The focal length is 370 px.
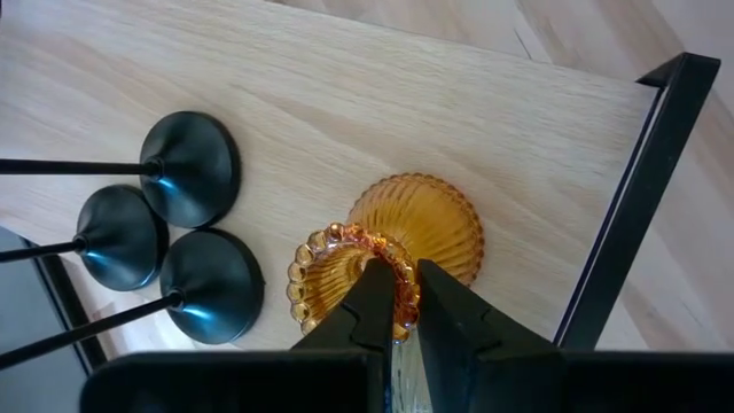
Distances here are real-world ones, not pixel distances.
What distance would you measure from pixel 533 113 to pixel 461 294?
4.47 inches

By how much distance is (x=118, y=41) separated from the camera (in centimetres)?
21.8

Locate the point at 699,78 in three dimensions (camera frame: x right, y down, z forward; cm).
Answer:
(10.4, -4.1, 11.6)

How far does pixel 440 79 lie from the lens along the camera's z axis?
17.1 centimetres

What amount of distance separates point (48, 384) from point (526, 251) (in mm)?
597

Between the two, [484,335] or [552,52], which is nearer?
[484,335]

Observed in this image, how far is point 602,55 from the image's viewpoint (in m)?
0.28

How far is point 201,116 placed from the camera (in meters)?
0.20

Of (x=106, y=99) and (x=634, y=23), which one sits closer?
(x=106, y=99)

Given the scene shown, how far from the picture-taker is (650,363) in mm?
35

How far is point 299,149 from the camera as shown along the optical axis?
0.635ft

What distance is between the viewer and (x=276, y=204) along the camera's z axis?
0.20m

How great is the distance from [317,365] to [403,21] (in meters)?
0.33

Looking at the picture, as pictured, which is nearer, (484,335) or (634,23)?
(484,335)

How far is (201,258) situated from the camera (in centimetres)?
20.3

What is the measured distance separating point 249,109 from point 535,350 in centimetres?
18.5

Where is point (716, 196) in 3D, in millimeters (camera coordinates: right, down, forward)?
(249, -9, 264)

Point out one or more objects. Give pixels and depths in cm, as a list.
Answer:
- amber holder (390, 246): 10.1 cm
